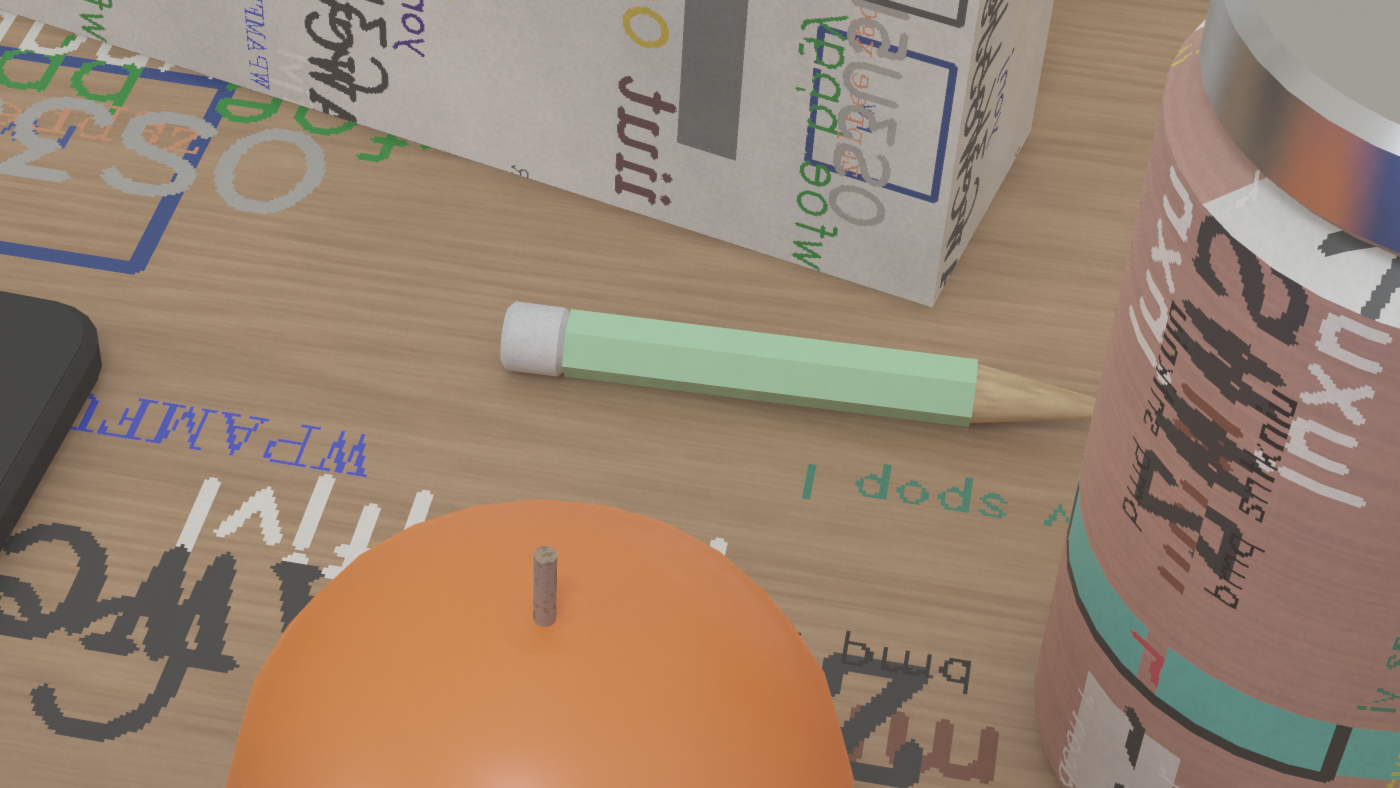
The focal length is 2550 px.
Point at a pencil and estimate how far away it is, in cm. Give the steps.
Position in the image: (776, 368)
Edge pixels: (794, 404), (802, 338)
Span in the image = √((802 - 794)² + (404 - 338)²) = 66 px
Physical span ≈ 1.0 cm
Distance from the camera = focal length · physical span / span in the image = 2550 · 1.0 / 66 = 38.6 cm
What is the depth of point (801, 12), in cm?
38.7
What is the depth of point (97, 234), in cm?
41.8
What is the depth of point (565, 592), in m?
0.28
